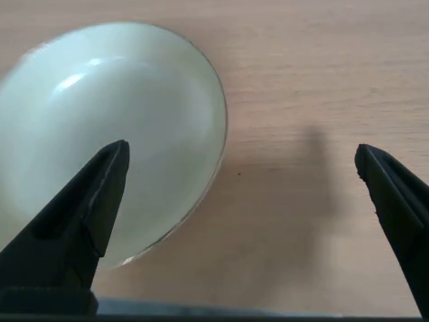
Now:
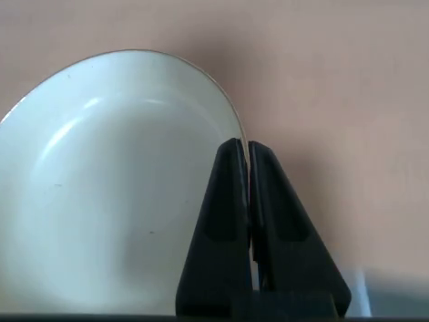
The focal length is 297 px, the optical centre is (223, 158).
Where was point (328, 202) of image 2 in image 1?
[322, 233]
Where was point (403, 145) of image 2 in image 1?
hidden
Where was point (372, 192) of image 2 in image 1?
[366, 220]
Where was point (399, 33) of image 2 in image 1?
[376, 58]
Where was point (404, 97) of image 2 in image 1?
[387, 122]
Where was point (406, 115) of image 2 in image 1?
[391, 140]
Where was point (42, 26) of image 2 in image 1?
out of view
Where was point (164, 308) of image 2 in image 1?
out of view
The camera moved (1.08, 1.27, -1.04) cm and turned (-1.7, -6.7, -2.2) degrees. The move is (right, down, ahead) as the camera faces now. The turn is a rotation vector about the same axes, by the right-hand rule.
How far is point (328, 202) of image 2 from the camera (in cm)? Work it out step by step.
Match in image 1: (322, 233)
Lens distortion: small
Corrected for the turn = (322, 233) rotated by (1.7, 6.7, 2.2) degrees = (358, 232)
Parallax in x = 358 - 328 = 30 px
Pixels from centre = 358 - 223 = 135 px
Depth = (focal length * move right - pixels from centre * move ahead) / parallax = (297 * 1.08 - 135 * (-1.04)) / 30 = (320.76 - (-140.4)) / 30 = 461.16 / 30 = 15.4 cm
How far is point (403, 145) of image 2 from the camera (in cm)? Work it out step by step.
Match in image 1: hidden, so can't triangulate
Estimated depth ~ 15.2 cm
